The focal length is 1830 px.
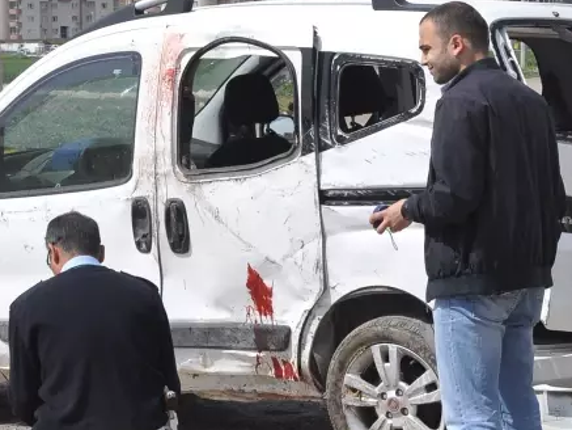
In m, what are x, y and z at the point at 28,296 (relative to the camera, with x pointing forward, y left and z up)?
(6.56, 0.93, -0.29)

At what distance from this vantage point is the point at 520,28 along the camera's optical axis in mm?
7626

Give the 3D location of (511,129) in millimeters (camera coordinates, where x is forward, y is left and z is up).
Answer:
(5997, -734, 280)

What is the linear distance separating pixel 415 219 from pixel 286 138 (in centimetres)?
193

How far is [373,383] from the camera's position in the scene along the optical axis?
25.3 ft

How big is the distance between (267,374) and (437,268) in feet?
6.55

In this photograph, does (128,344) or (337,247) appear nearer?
(128,344)

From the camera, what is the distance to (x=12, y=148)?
867 centimetres

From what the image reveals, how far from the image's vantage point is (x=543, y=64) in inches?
338

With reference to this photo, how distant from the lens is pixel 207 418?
30.4 ft

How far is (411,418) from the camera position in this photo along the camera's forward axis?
761 cm

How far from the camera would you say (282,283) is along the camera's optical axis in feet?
25.6

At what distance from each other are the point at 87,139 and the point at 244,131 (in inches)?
30.2

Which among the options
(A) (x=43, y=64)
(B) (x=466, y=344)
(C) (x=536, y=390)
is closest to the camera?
(B) (x=466, y=344)

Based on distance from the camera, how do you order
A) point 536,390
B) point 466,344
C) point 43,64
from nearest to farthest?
point 466,344 → point 536,390 → point 43,64

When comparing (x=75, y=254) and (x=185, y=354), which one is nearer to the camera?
(x=75, y=254)

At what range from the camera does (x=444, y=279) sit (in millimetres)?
6071

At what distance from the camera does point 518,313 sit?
6.20 m

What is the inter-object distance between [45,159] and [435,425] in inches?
89.8

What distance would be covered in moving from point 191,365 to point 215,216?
2.19ft

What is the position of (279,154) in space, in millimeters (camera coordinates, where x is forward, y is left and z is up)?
(7898, 29, 263)

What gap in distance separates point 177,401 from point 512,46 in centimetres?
205

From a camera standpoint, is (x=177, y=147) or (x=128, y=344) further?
(x=177, y=147)
